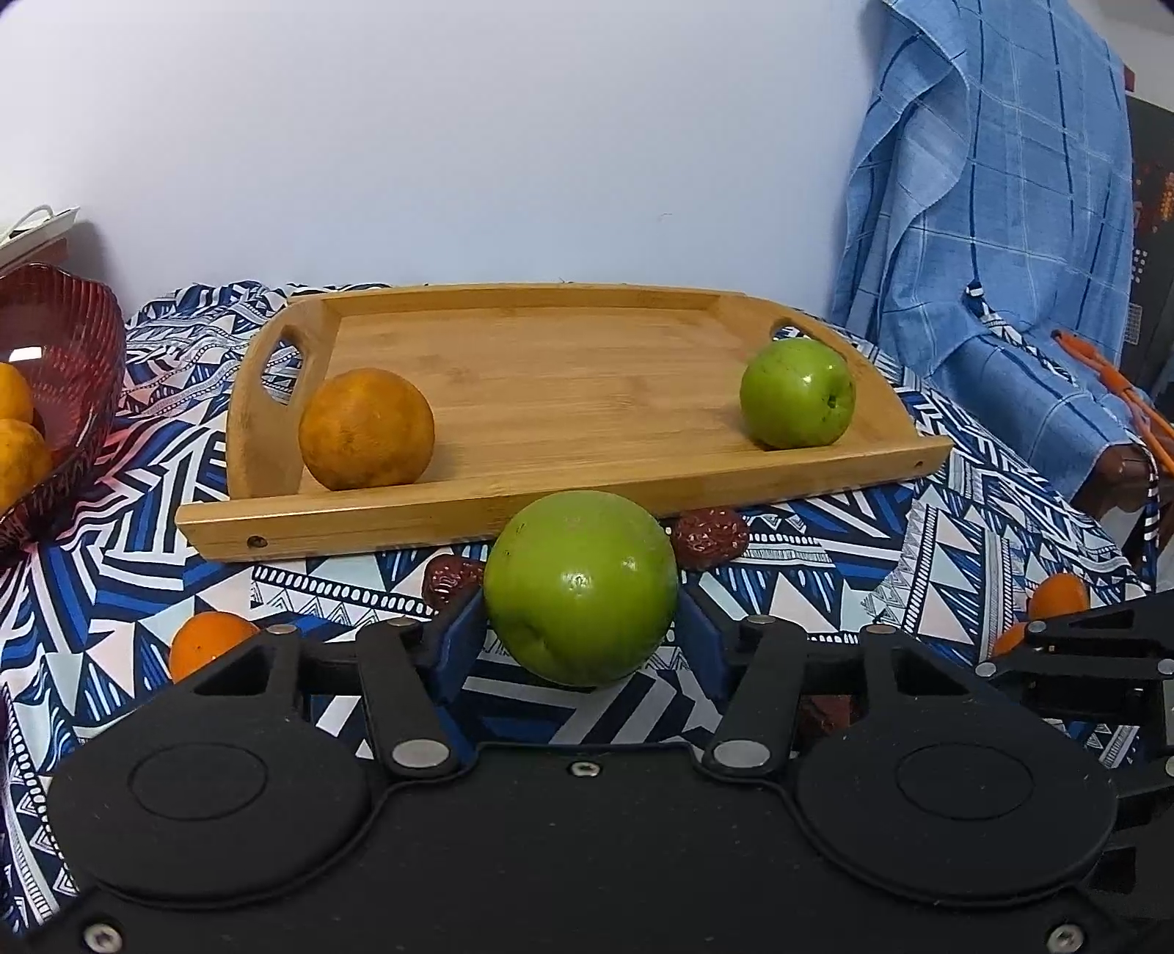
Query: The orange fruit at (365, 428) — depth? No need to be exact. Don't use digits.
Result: One hundred seventy-one millimetres
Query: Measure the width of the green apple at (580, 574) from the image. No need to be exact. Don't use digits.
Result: Forty-nine millimetres
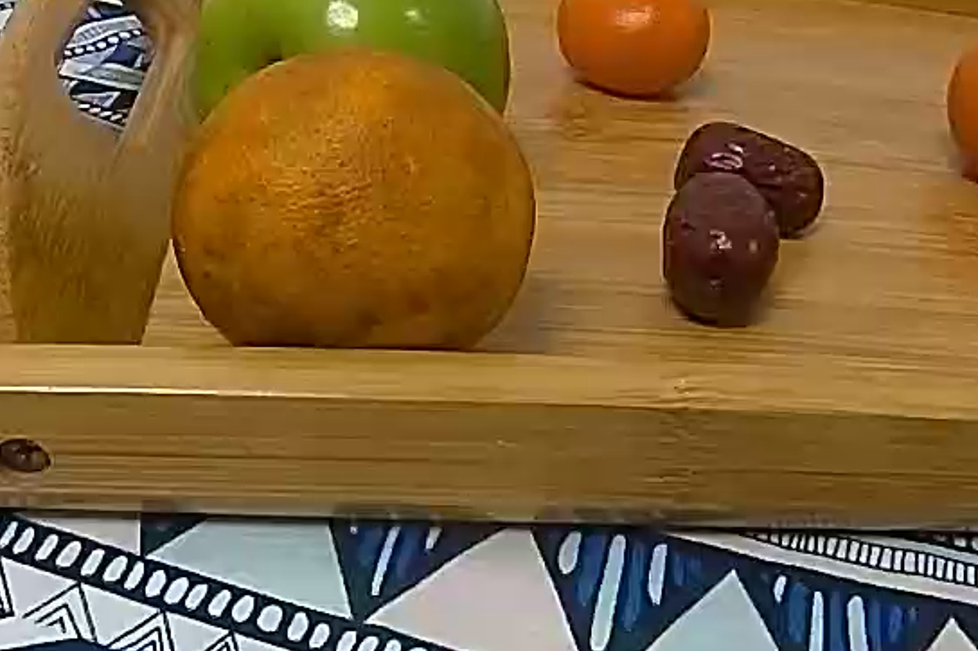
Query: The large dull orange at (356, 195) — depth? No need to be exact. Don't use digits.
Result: One hundred sixty-nine millimetres
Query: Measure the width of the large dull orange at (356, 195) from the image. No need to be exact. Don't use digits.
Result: Forty-nine millimetres
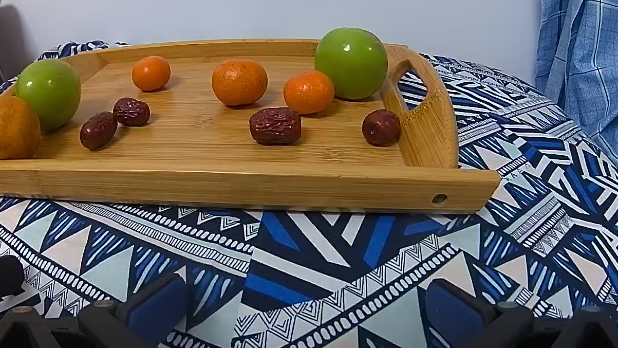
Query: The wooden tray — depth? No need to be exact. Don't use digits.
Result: One hundred eighty-one millimetres
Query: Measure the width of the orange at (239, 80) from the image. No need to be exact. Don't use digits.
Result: Forty-one millimetres
